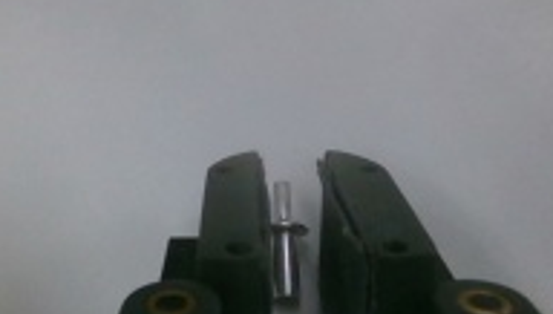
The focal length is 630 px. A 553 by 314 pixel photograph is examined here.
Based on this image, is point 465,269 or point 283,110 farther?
point 283,110

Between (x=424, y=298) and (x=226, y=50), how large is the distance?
8.8 cm

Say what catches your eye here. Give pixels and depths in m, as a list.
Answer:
- small metal pin [286,254]: 0.096 m

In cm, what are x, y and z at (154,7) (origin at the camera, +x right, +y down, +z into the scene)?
(-3.1, -3.7, 15.6)

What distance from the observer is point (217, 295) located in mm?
68

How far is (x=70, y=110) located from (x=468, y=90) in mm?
87

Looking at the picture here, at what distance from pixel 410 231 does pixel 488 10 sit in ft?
0.272

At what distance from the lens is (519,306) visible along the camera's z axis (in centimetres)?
6.7

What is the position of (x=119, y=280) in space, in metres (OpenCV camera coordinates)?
(-0.030, 0.023, 0.117)

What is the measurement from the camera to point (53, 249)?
0.400 feet

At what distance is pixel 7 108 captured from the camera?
0.144 m

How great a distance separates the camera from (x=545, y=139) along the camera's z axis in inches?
4.82

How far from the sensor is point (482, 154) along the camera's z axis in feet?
0.402

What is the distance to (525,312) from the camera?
66 mm

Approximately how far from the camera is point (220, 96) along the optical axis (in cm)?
13.8

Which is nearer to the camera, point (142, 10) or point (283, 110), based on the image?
point (283, 110)

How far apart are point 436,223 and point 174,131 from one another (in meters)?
0.057

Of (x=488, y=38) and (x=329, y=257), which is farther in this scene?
(x=488, y=38)
